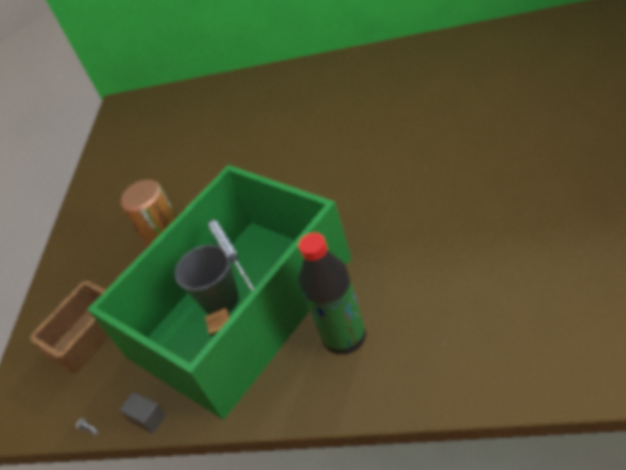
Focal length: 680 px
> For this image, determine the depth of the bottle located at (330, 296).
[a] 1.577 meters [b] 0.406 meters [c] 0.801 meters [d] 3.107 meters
[c]
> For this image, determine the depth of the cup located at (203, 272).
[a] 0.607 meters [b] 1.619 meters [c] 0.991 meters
[c]
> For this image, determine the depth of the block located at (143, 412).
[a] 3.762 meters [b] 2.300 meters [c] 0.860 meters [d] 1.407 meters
[c]
